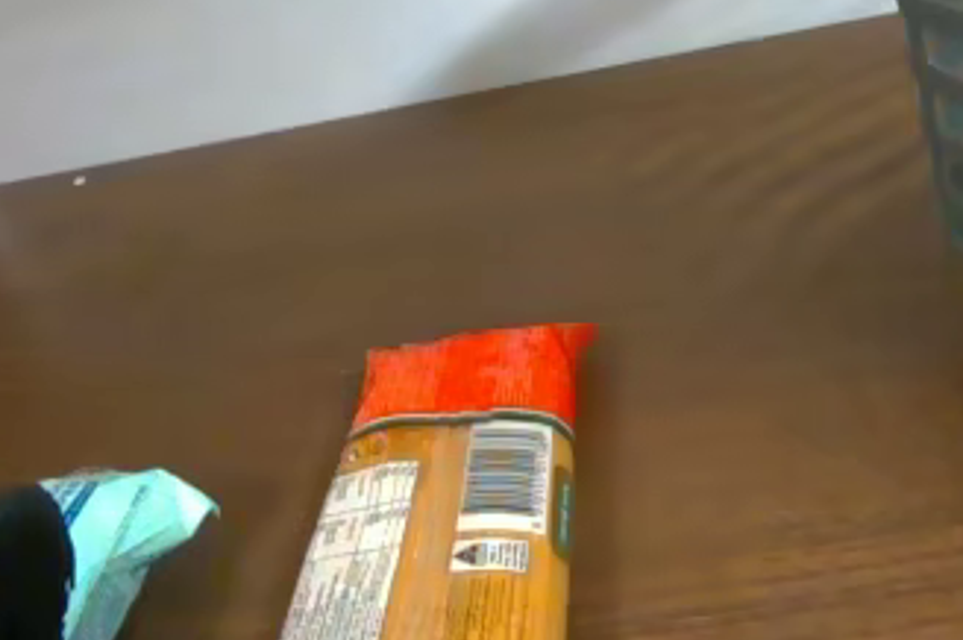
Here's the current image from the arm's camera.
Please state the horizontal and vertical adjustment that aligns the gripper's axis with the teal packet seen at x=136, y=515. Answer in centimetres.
14.7 left, then 16.3 down
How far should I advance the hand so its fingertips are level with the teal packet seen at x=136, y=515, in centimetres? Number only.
16.6
